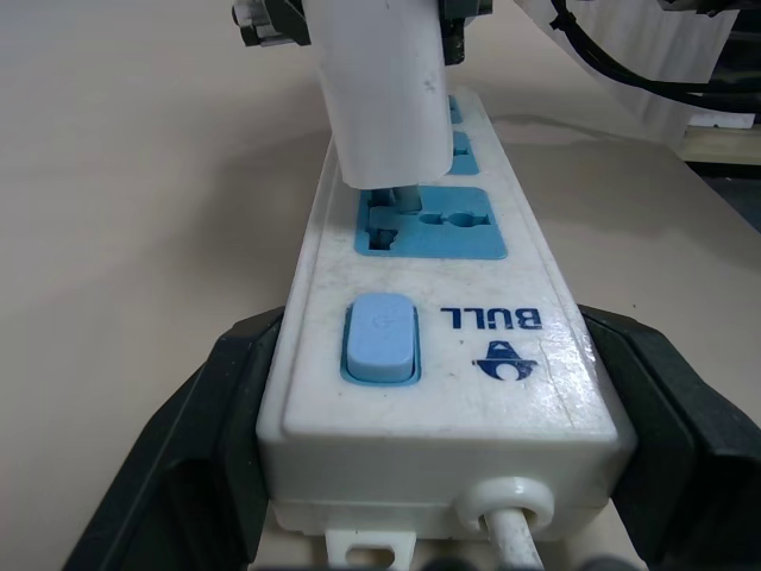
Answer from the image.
| range to the blue switch located at column 382, row 332 | 7.8 centimetres. |
| the blue switch located at column 382, row 332 width | 1.1 centimetres. |
